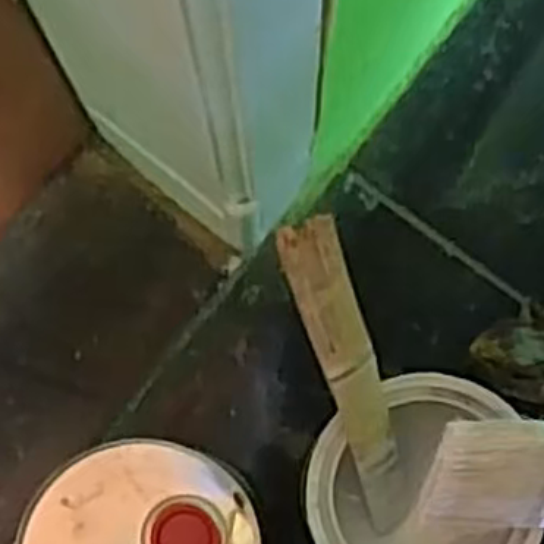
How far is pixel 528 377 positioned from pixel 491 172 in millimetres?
124

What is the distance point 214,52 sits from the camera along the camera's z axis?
322mm

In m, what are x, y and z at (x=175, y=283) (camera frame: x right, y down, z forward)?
(-0.052, 0.007, 0.564)

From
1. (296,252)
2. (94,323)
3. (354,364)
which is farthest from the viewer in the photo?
(94,323)

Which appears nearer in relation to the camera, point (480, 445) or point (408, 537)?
point (480, 445)

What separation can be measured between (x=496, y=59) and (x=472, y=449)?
297mm

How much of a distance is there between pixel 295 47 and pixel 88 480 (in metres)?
0.19

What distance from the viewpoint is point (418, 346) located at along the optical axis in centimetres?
55.6

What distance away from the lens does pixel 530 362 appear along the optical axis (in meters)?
0.55

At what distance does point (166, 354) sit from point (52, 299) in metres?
0.07

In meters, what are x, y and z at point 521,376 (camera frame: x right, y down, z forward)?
(0.137, 0.057, 0.553)

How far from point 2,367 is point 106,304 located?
0.06 m

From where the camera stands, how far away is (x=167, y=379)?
55.9 centimetres

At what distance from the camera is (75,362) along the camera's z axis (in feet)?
1.81

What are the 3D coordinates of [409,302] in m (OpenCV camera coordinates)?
(0.077, 0.017, 0.572)

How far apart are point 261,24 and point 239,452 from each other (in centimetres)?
29.0

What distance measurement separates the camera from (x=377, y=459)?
44.9cm

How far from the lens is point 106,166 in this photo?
57.3 cm

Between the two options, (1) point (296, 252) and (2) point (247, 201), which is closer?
(1) point (296, 252)

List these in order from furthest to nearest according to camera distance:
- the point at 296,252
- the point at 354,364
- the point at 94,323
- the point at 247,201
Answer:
the point at 94,323
the point at 247,201
the point at 354,364
the point at 296,252

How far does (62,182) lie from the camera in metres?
0.57

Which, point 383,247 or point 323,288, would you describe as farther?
point 383,247

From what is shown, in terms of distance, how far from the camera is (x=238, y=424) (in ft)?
1.85
